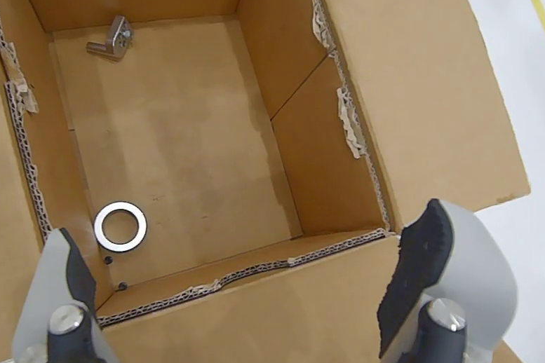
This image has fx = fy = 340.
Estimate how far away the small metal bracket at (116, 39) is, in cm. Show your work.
Physical span ≈ 4.5 cm
Endpoints: (99, 56), (130, 27)
Span in pixels = √((130 - 99)² + (56 - 27)²) = 42 px
Distance = focal length × physical span / span in pixels = 340 × 4.5 / 42 = 36.4 cm
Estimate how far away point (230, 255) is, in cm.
37.0
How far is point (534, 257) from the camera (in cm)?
137.1
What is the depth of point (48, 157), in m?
0.230
